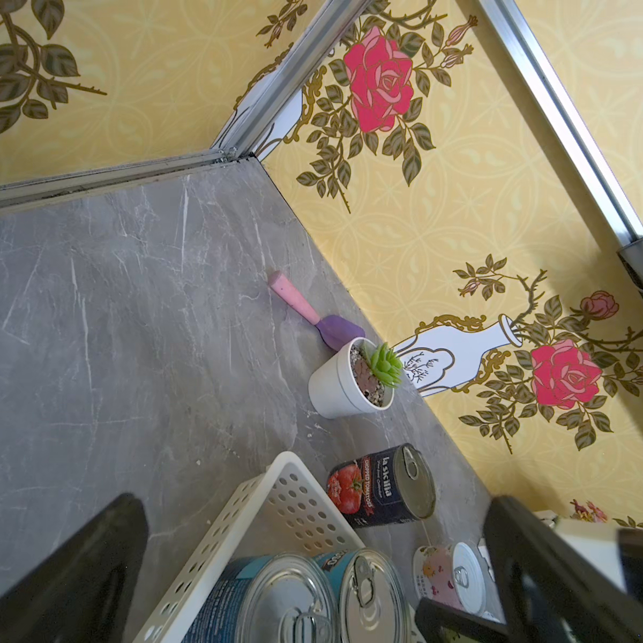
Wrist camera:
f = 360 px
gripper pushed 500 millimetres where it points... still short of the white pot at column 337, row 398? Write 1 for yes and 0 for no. 0
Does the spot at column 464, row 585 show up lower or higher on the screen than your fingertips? In the photo, the spot at column 464, row 585 appears lower than the fingertips.
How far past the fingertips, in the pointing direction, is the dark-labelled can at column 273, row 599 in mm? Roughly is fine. To be level with the dark-labelled can at column 273, row 599, the gripper must still advance 66 millimetres.
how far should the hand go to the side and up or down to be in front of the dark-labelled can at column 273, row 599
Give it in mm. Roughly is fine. Lining the jaws up with the dark-labelled can at column 273, row 599 requires a translation of 24 millimetres to the left and 173 millimetres down.
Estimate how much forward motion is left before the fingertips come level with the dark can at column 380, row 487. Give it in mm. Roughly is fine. The along-axis distance from the fingertips to the dark can at column 380, row 487 works out to 205 millimetres.
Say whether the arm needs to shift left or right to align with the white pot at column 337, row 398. Relative to the gripper, the white pot at column 337, row 398 is on the right.
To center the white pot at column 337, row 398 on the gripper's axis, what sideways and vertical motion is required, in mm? The alignment correction needed for the white pot at column 337, row 398 in the tool frame is 36 millimetres to the right and 211 millimetres down.
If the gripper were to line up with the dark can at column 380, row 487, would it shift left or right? To center on the dark can at column 380, row 487, the arm must translate right.
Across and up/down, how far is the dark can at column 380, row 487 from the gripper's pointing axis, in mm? To line the gripper up with the dark can at column 380, row 487 in its own frame, it should move 77 millimetres to the right and 249 millimetres down.
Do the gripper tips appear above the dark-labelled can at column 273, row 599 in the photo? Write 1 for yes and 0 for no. 1.
